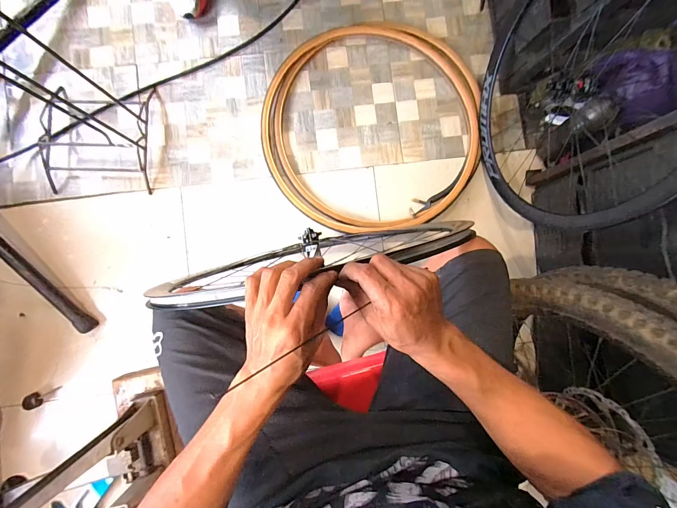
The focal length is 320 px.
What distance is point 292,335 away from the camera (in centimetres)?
30.5

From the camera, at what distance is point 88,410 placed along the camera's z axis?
959mm

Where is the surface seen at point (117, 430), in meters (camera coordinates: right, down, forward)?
(-0.504, 0.402, 0.730)

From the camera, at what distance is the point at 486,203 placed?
100.0 centimetres

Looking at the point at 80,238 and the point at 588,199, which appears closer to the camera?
the point at 588,199

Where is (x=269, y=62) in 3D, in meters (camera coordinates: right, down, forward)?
(-0.217, -0.600, 1.004)

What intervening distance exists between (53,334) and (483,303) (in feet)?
3.732

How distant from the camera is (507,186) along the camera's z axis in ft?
3.022

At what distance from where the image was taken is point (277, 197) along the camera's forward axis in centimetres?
98.1

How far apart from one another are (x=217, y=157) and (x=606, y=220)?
999mm

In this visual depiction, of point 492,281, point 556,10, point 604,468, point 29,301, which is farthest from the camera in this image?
point 29,301

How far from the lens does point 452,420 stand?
0.431 m

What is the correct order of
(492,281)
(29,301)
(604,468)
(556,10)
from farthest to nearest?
(29,301)
(556,10)
(492,281)
(604,468)

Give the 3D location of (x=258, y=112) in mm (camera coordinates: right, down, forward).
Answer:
(-248, -435, 985)

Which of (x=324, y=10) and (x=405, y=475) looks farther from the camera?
(x=324, y=10)

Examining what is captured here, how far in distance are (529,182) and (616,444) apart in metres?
0.751

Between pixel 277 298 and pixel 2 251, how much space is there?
3.423ft

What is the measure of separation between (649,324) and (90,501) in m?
1.374

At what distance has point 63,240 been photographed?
95.5 centimetres

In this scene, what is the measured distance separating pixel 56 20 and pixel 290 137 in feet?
2.579

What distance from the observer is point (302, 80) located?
3.294 ft

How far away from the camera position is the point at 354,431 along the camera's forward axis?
0.436m

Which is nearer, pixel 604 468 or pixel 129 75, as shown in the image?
pixel 604 468
